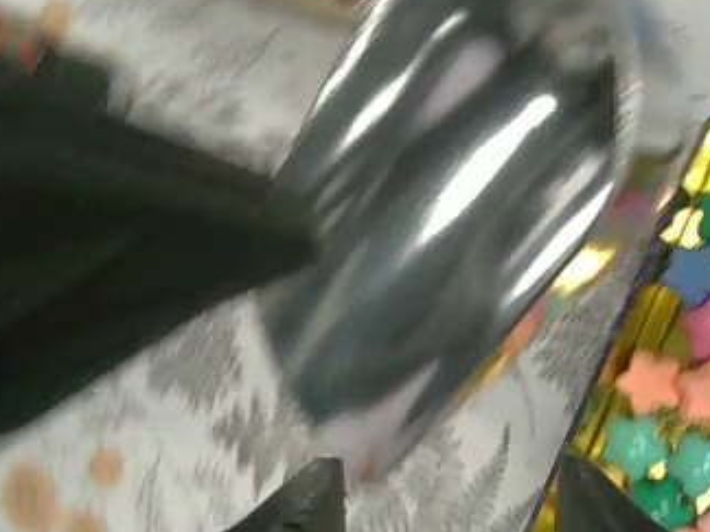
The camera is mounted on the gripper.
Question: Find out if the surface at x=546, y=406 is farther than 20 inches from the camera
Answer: nope

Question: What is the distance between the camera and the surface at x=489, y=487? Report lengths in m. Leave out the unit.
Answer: 0.334

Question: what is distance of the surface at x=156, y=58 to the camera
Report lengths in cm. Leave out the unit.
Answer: 42.4

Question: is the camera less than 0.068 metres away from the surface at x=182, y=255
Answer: nope

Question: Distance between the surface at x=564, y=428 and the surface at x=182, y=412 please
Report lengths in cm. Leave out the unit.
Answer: 18.2

